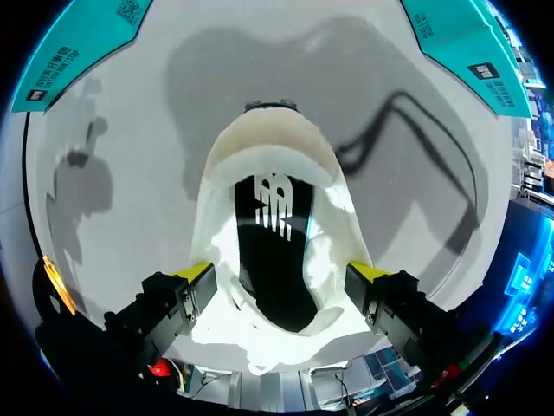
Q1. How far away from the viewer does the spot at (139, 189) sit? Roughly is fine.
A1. 16 cm

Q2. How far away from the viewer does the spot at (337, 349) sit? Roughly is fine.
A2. 26 cm

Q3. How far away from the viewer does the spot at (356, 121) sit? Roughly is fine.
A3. 16 cm

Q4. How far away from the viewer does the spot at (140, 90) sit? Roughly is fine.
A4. 13 cm

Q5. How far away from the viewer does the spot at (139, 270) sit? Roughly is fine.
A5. 19 cm

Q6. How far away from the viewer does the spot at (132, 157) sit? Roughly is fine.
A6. 15 cm

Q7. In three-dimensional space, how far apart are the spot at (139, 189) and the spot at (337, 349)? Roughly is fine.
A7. 42 cm

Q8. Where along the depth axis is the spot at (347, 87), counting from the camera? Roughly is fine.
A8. 15 cm

